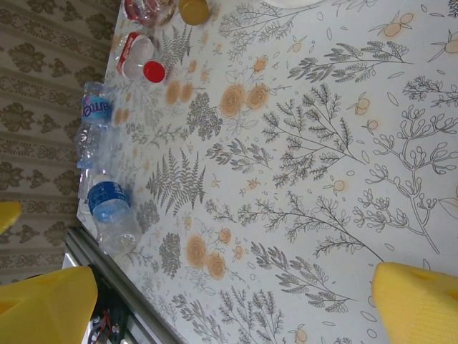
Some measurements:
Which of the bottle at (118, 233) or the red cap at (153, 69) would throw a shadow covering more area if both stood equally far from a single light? the bottle
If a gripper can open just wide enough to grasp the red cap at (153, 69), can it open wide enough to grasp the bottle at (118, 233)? no
